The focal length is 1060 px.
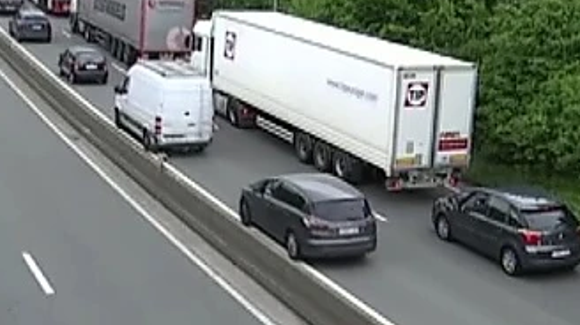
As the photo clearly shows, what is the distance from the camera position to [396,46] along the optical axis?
2754cm

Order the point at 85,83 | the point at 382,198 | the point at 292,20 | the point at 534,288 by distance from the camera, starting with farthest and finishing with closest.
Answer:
1. the point at 85,83
2. the point at 292,20
3. the point at 382,198
4. the point at 534,288

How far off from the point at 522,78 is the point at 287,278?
11.5 meters

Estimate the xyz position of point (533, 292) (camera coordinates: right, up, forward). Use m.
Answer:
(4.43, -2.36, 19.50)

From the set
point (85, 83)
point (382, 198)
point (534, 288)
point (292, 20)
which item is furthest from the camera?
point (85, 83)

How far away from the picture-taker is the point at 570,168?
86.0ft

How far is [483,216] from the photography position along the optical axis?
21233 millimetres

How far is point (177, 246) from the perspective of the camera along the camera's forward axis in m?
21.4

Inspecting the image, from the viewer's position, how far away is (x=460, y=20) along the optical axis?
98.7 feet

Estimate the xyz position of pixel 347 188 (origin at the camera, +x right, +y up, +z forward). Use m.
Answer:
(1.13, -0.50, 20.85)

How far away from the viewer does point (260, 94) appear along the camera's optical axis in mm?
31493

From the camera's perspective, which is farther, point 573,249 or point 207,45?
point 207,45

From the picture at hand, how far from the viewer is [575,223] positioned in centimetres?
2051

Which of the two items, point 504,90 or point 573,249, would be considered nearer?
point 573,249

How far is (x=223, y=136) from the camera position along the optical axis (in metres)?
32.5

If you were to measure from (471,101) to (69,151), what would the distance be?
11609mm

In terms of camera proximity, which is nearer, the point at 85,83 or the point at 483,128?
the point at 483,128

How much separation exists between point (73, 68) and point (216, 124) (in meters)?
7.78

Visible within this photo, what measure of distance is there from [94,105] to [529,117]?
15602 mm

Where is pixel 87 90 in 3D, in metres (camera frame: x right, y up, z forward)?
(-7.37, 2.61, 38.47)

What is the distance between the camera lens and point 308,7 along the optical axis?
136 feet

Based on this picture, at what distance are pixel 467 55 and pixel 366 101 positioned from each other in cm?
482

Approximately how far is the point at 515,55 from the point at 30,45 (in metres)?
29.0
